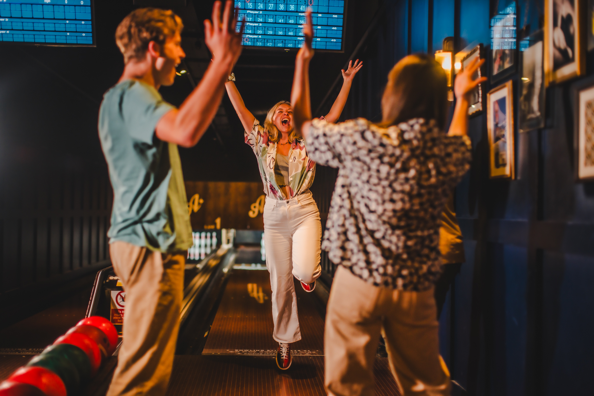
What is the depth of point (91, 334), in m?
2.33
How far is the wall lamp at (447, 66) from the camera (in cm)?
230.3
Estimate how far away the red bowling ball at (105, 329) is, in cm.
248.6
